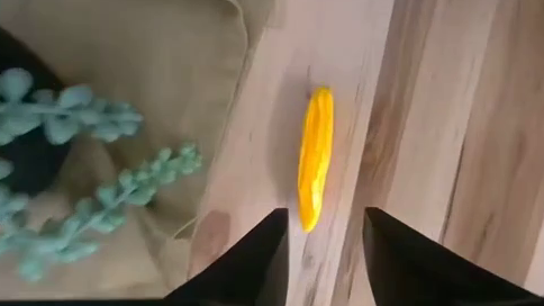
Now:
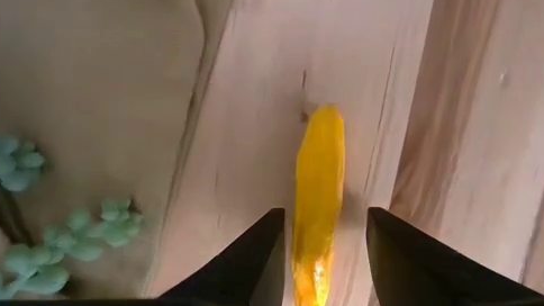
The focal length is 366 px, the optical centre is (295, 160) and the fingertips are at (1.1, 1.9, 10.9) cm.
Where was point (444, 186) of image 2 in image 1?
[397, 141]
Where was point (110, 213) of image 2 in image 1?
[185, 149]
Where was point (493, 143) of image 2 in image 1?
[428, 114]
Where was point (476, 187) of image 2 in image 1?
[418, 142]
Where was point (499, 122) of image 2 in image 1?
[431, 101]
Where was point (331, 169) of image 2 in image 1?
[324, 128]
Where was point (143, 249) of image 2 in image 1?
[200, 178]
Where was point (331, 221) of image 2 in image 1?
[324, 159]
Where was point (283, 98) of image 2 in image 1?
[295, 84]
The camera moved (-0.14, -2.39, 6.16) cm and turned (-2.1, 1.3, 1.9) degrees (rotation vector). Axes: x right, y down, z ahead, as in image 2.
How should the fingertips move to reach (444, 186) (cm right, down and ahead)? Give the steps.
Match in image 1: (397, 141)
Lens distortion: small
With the camera's turn undone = (397, 141) rotated by (2.1, -1.3, -1.9) degrees = (387, 124)
Shift in y = 124 - 186 = -62 px
Pixels from centre = 124 - 160 = -36 px
Depth = (focal length * move down - pixels from centre * move ahead) / shift = (366 * (-2.39) - (-36) * 6.16) / (-62) = (-874.74 - (-221.76)) / (-62) = -652.98 / (-62) = 10.5 cm
Right of the camera = (x - centre x) * depth / focal length = (444 - 295) * 10.5 / 366 = 4.3 cm
Down from the camera = (y - centre y) * depth / focal length = (186 - 160) * 10.5 / 366 = 0.7 cm
Offset = (right, down, depth) - fingertips = (4.3, 0.7, 10.5) - (1.1, 1.9, 10.9) = (3.2, -1.2, -0.4) cm
Would closing now pinch that exact spot? maybe
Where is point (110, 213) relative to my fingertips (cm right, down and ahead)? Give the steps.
Match in image 1: (185, 149)
Lens distortion: small
With the camera's turn undone = (185, 149) rotated by (2.1, -1.3, -1.9) degrees = (175, 139)
Shift in y = 139 - 213 = -74 px
Pixels from centre = 139 - 160 = -21 px
Depth = (focal length * move down - pixels from centre * move ahead) / shift = (366 * (-2.39) - (-21) * 6.16) / (-74) = (-874.74 - (-129.36)) / (-74) = -745.38 / (-74) = 10.1 cm
Right of the camera = (x - centre x) * depth / focal length = (110 - 295) * 10.1 / 366 = -5.1 cm
Down from the camera = (y - centre y) * depth / focal length = (213 - 160) * 10.1 / 366 = 1.5 cm
Offset = (right, down, depth) - fingertips = (-5.1, 1.5, 10.1) - (1.1, 1.9, 10.9) = (-6.2, -0.4, -0.8) cm
Would closing now pinch that exact spot? no
